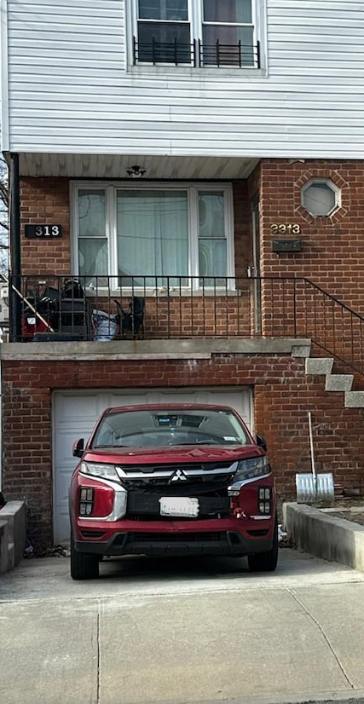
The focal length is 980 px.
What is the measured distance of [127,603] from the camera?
6716mm

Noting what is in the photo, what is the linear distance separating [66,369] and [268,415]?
264 centimetres

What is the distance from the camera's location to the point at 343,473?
41.6 ft

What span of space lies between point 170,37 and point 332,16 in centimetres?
233

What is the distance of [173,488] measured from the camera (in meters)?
7.77

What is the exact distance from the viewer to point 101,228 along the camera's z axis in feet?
46.8

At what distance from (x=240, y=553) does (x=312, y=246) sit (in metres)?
6.66

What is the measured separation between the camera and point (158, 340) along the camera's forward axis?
12.5m

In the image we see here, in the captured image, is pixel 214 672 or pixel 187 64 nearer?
pixel 214 672

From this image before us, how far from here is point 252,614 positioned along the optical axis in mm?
6289

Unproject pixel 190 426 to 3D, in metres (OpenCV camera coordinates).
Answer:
(0.08, 0.69, 9.03)

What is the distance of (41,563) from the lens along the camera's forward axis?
33.8 ft

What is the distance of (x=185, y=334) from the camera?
1397 centimetres

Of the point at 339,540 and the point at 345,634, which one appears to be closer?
the point at 345,634

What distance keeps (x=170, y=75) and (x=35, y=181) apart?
8.04 feet

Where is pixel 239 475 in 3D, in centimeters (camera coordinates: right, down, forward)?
(46, 99, 789)

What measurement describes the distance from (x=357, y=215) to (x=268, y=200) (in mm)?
1303

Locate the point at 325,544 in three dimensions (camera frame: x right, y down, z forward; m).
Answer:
(1.32, 1.78, 9.06)

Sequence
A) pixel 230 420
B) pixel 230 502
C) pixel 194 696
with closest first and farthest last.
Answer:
pixel 194 696, pixel 230 502, pixel 230 420

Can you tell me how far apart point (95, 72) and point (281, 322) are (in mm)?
4246

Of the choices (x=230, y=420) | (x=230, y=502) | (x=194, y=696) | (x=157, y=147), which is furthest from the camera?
(x=157, y=147)

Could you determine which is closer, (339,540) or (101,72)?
(339,540)

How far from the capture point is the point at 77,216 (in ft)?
46.8
